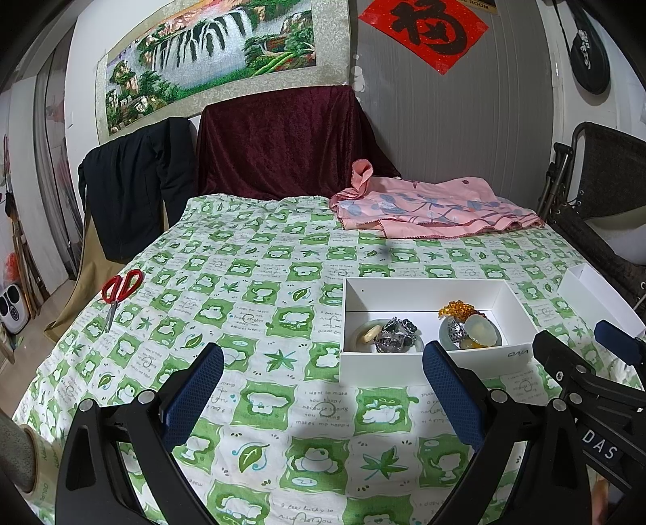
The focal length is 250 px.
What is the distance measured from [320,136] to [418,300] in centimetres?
45.0

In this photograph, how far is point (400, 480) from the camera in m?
0.117

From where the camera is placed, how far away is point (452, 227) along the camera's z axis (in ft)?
1.327

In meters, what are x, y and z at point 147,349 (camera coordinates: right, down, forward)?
(-0.192, 0.081, 0.212)

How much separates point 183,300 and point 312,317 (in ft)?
0.566

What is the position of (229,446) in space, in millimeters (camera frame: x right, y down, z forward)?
(-70, 126, 141)

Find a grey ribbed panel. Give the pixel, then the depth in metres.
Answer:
[456, 133], 0.616 metres

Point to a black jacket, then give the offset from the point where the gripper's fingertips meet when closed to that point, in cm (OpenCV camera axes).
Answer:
(133, 181), offset (-65.1, -35.4, 48.8)

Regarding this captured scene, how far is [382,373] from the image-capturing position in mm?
173

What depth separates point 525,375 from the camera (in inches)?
6.50

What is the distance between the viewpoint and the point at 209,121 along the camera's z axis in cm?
51.1

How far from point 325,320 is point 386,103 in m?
0.698

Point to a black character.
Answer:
[424,28]

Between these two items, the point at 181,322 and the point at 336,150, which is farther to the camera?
the point at 336,150

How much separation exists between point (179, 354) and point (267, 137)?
1.716 feet

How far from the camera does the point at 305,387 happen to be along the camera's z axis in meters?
0.188

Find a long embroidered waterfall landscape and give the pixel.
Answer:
(210, 56)

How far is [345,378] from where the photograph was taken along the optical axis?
18.1cm

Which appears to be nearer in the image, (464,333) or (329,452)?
(329,452)

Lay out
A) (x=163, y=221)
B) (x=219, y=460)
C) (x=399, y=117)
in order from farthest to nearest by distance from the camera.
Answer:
(x=163, y=221) → (x=399, y=117) → (x=219, y=460)

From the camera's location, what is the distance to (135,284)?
30.7 centimetres
